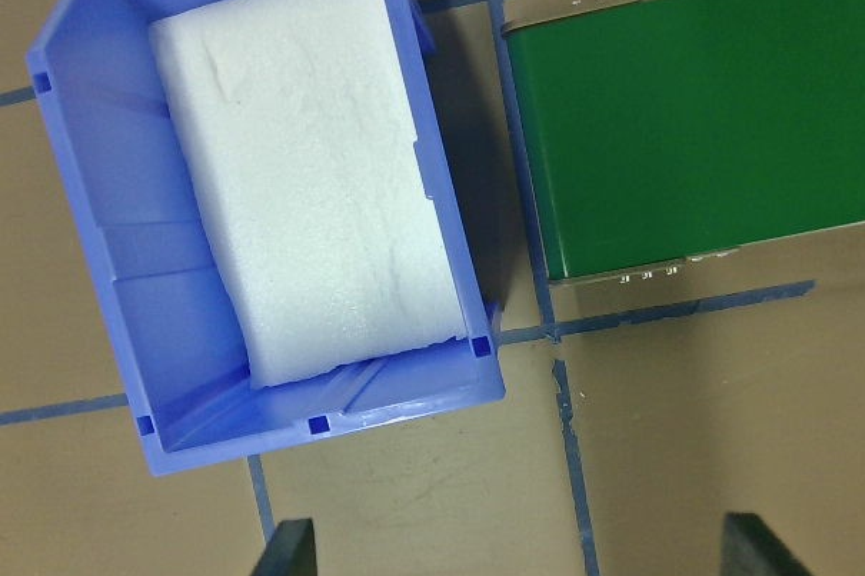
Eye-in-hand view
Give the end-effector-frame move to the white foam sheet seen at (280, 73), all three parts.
Travel 13 cm left, 17 cm up and 30 cm forward.
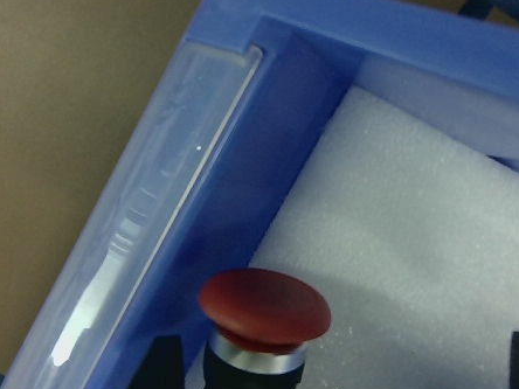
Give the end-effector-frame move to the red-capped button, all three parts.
Travel 2 cm left, 2 cm up and 1 cm back.
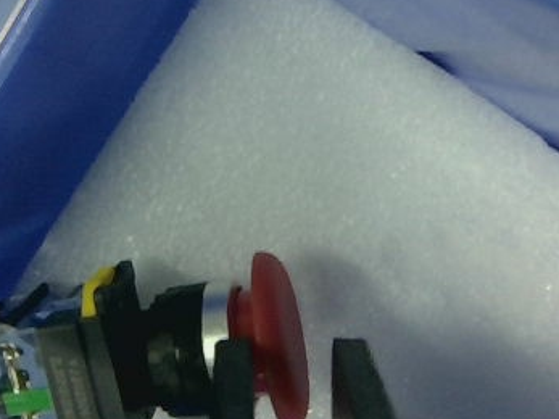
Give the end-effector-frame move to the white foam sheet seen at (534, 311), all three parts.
Travel 6 cm right, 1 cm up and 3 cm forward.
